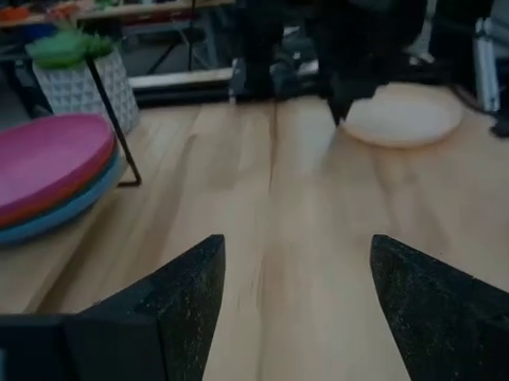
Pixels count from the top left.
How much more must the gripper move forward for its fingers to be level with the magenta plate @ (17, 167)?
285 mm
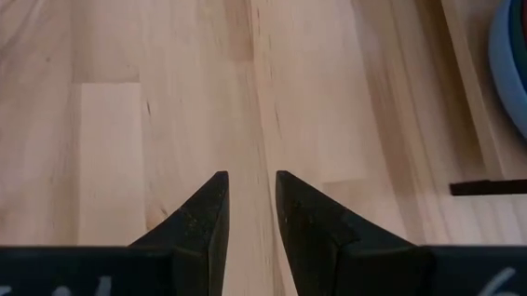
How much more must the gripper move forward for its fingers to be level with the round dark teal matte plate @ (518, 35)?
138 mm
